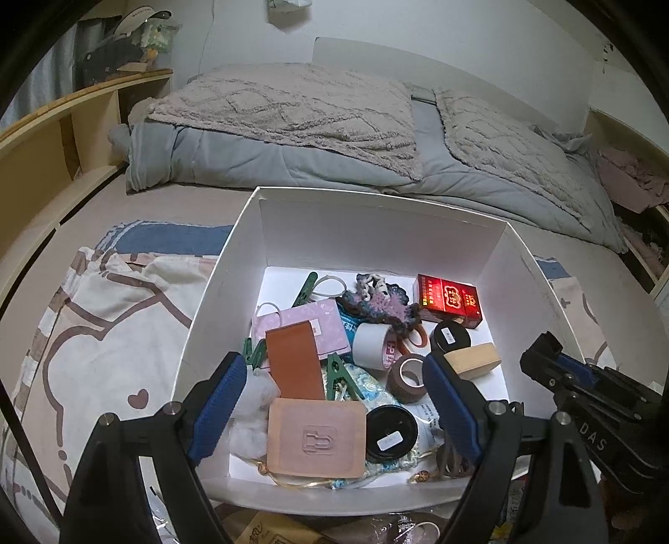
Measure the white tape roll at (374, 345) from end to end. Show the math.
Physical size ≈ 4.2 cm
Endpoints: (375, 370), (377, 324)
Size in pixels = √((377 - 375)² + (370 - 324)²) = 46 px
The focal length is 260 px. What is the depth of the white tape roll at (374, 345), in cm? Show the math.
Depth = focal length · physical size / size in pixels = 260 · 4.2 / 46 = 23.7 cm
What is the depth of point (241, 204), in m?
0.48
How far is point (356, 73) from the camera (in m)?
0.60
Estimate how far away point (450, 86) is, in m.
0.67
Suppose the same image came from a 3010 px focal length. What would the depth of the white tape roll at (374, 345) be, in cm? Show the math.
Depth = focal length · physical size / size in pixels = 3010 · 4.2 / 46 = 274.8 cm
